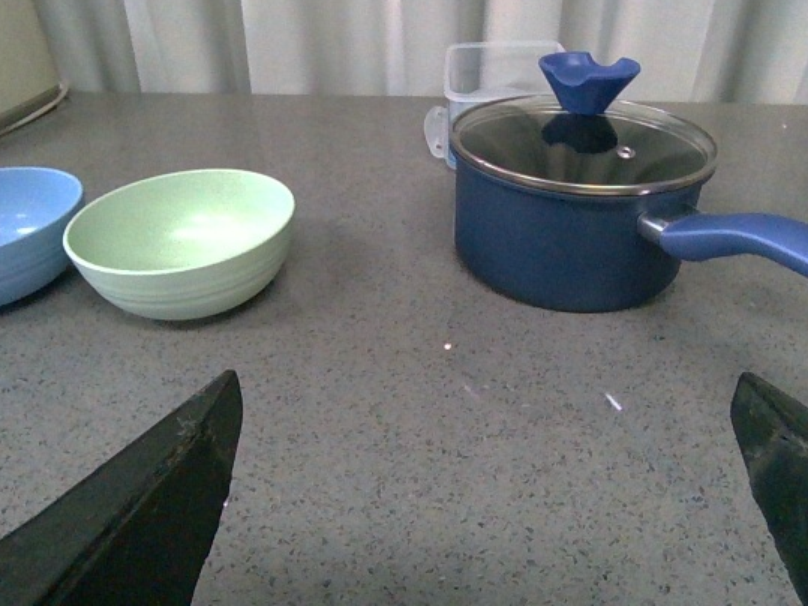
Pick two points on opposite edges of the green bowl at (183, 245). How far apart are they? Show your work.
Real span ~ 12.9 cm
Opposite edges: (63, 244), (290, 244)
Span in pixels = 290 - 63 = 227 px
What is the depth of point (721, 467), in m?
0.276
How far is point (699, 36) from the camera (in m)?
0.723
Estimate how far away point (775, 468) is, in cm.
8.9
